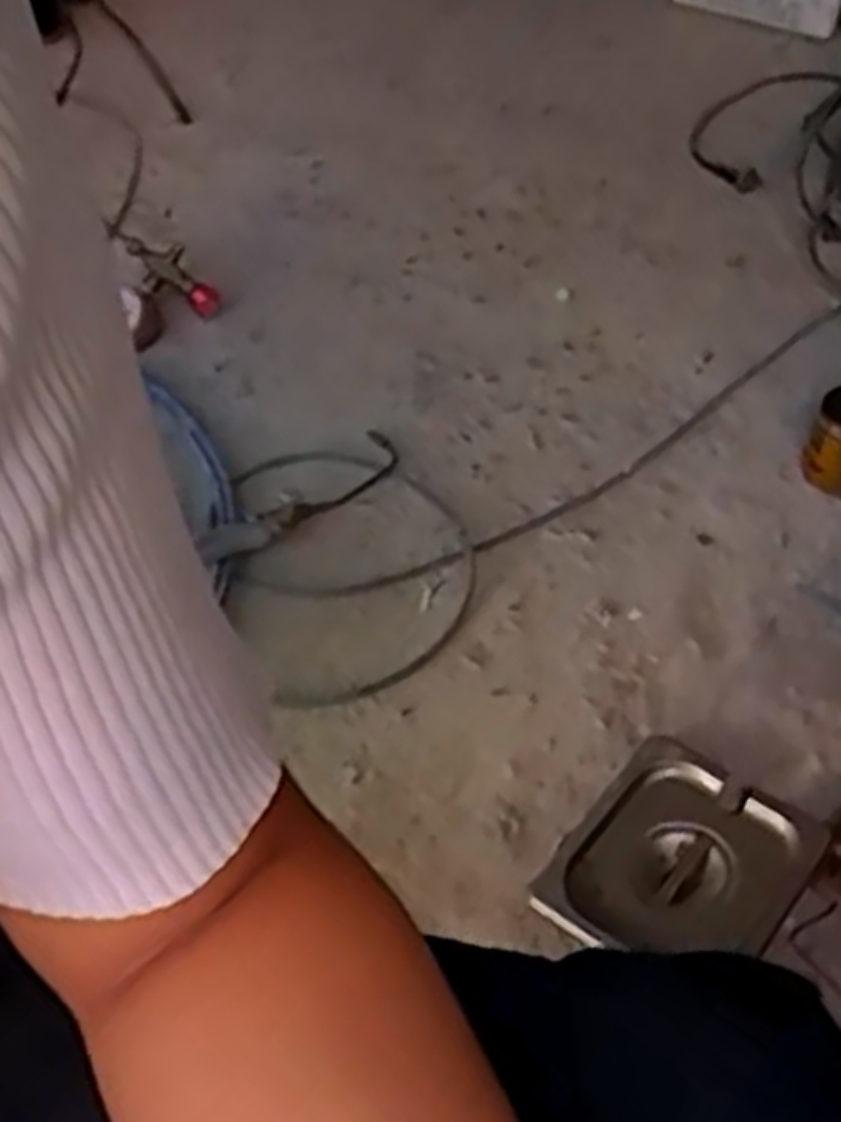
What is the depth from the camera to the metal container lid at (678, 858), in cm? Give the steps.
Opposite edges: (582, 820), (776, 931)
True span across the line of sight ≈ 16.0 cm
Span in the image = √((776 - 582)² + (931 - 820)²) = 224 px
Focal length ≈ 1210 px
Distance from the camera = focal length × true span / span in the image = 1210 × 16.0 / 224 = 86.4 cm
